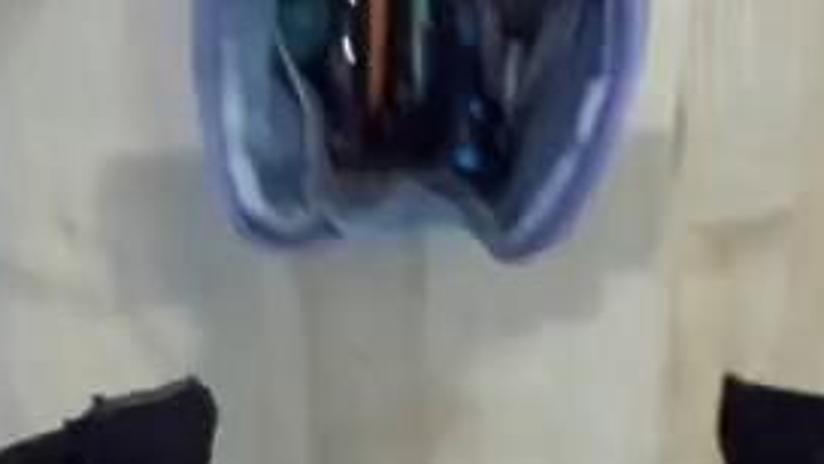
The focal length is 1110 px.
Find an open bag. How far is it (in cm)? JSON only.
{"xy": [419, 13], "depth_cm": 31.5}
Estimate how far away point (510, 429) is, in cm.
42.9
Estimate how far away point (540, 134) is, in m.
0.29
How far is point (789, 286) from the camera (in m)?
0.42
